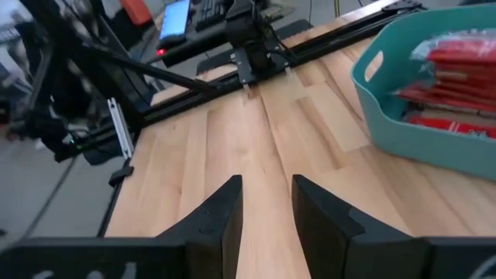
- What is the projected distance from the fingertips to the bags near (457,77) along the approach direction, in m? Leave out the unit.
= 0.189
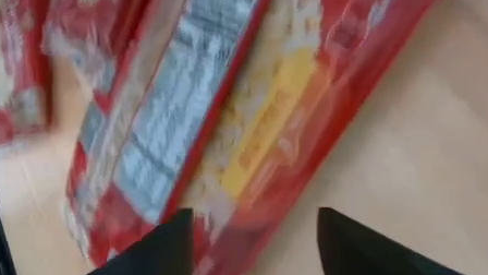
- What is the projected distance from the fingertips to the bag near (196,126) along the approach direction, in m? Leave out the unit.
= 0.050
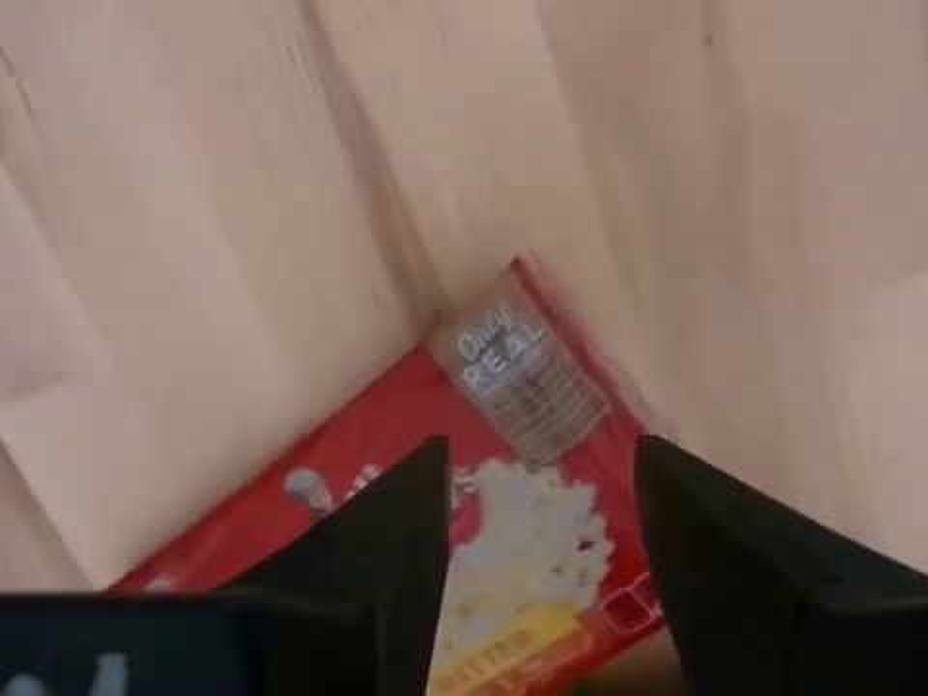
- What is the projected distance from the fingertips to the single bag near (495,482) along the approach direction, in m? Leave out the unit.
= 0.038
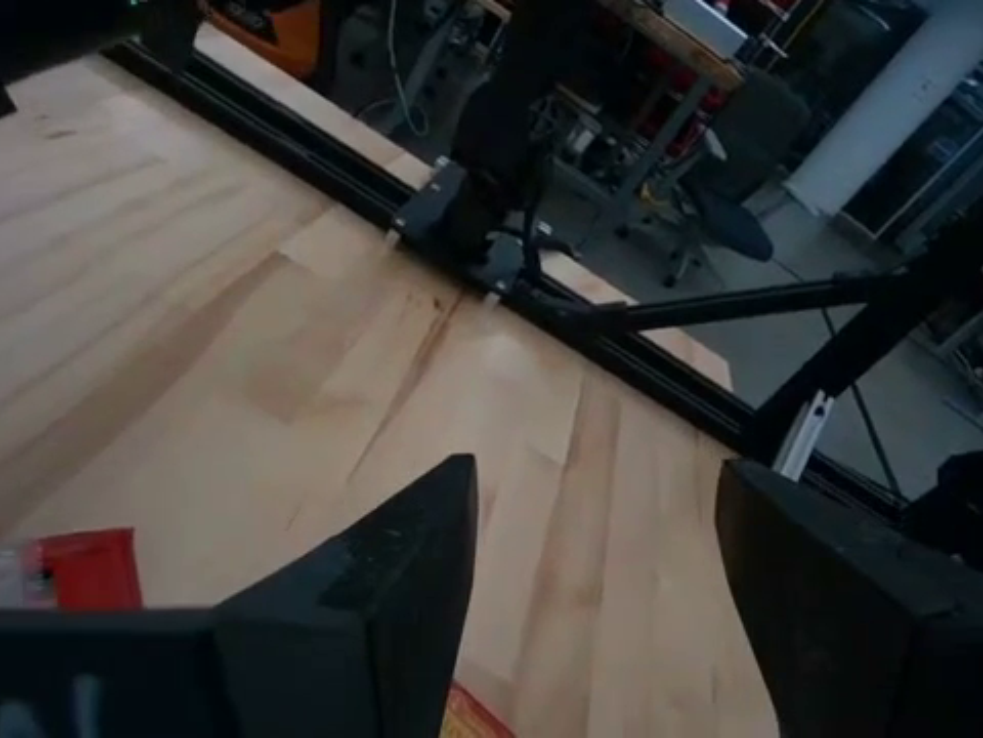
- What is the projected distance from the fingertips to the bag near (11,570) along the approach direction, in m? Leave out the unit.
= 0.123
